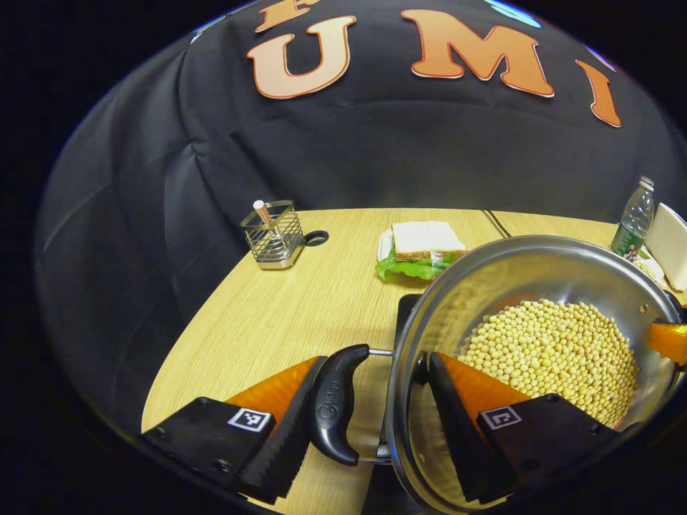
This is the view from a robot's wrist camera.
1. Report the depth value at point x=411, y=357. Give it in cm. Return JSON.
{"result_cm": 10.8}
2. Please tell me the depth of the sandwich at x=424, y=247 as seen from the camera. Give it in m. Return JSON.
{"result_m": 0.314}
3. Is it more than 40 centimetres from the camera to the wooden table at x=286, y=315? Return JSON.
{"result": false}
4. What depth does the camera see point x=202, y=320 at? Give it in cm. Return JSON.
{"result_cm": 30.1}
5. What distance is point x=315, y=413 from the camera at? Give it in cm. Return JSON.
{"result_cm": 8.2}
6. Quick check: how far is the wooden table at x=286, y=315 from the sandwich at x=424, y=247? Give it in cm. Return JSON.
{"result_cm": 22.1}
